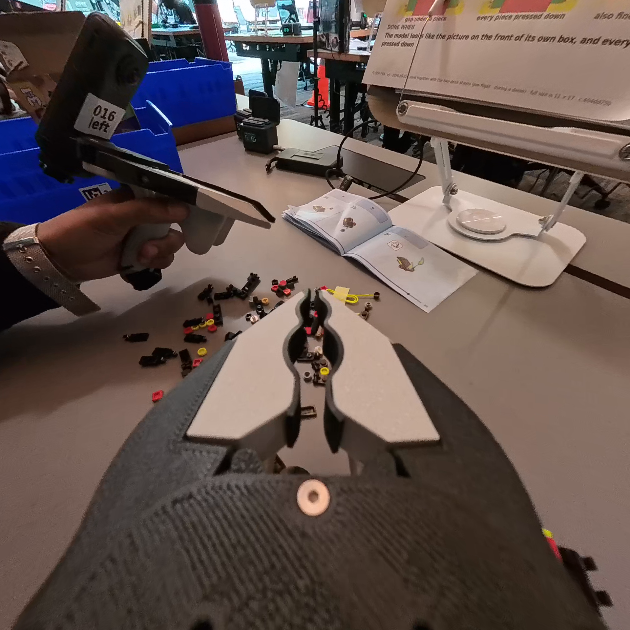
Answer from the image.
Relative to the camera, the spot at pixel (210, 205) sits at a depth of 22.2 cm.
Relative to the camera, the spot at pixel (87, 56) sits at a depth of 19.2 cm.
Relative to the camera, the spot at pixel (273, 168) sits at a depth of 54.0 cm.
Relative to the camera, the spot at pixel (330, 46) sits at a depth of 171.2 cm.
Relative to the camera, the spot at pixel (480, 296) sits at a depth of 29.1 cm.
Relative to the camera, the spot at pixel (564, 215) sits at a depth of 39.2 cm.
